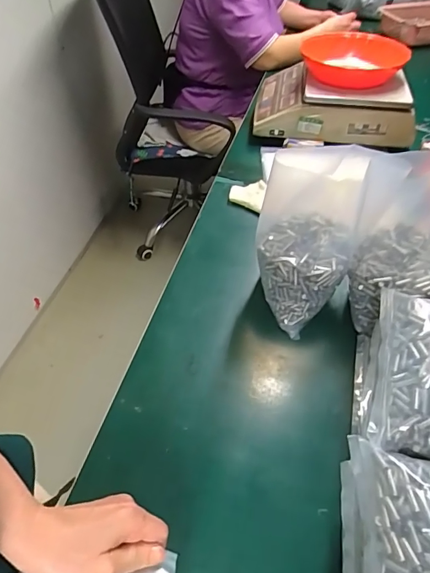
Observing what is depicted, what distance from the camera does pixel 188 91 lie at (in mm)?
1327

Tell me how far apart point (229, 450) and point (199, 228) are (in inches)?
15.69

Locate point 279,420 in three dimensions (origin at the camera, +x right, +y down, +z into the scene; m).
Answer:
(0.074, 0.155, 0.485)

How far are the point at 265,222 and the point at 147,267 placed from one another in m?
1.216

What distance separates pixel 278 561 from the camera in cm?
39.1

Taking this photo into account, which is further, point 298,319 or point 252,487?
point 298,319

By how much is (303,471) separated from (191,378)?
6.59 inches

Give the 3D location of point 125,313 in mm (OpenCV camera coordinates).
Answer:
(-326, 97, 1524)

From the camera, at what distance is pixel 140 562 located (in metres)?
0.315

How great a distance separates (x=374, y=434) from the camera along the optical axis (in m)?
0.362

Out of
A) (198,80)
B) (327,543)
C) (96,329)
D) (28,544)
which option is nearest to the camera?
(28,544)

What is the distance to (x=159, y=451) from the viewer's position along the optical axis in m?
0.451

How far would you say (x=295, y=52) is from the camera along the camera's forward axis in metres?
1.041

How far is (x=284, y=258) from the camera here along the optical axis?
53.0 centimetres

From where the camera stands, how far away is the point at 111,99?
51.63 inches

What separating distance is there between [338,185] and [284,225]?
0.091 metres

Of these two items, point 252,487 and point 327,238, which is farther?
point 327,238

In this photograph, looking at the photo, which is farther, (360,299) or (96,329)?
(96,329)

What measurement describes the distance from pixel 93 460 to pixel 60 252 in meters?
1.561

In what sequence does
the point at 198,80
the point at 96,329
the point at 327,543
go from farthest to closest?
the point at 96,329 → the point at 198,80 → the point at 327,543

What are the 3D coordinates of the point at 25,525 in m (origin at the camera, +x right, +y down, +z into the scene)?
(-0.129, 0.163, 0.285)

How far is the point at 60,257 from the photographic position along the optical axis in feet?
6.126

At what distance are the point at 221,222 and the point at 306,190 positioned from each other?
23.8 centimetres
